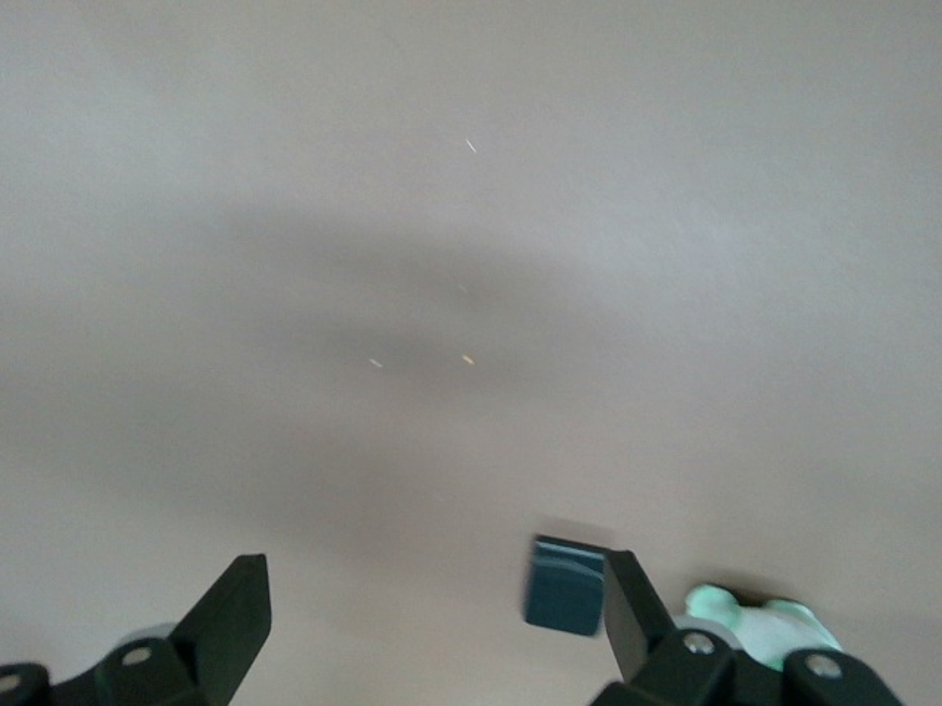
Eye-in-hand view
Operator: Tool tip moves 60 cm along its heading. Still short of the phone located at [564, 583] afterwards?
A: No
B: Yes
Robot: A
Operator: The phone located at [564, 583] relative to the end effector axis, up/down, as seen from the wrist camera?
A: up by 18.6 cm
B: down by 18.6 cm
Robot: B
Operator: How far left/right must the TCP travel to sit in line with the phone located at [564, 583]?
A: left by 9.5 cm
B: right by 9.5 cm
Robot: B
